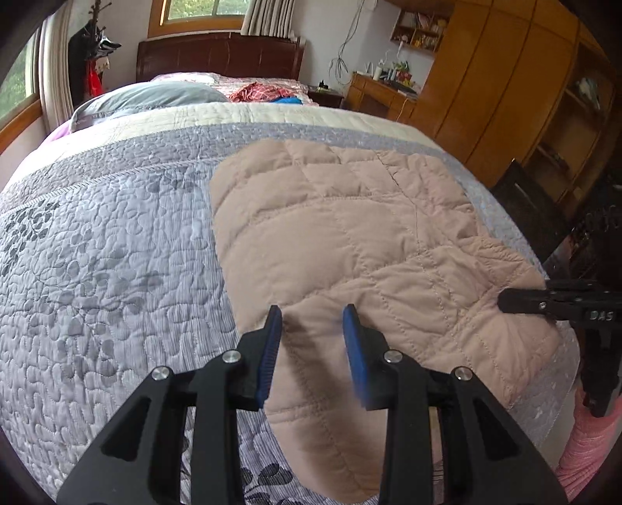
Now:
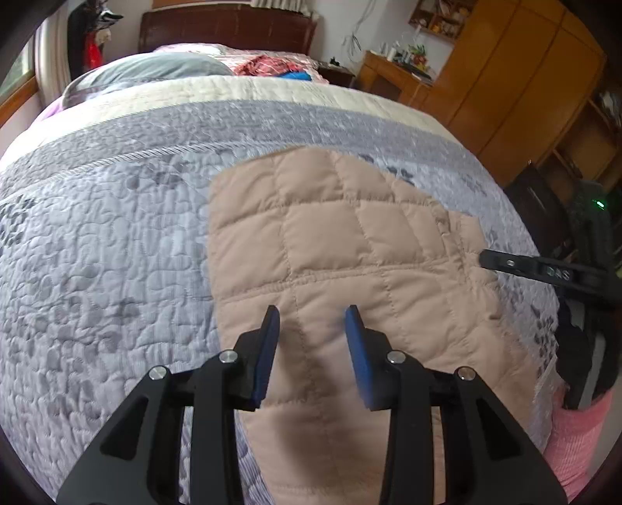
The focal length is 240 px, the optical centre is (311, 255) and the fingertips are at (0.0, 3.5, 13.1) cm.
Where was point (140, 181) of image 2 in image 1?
[160, 187]
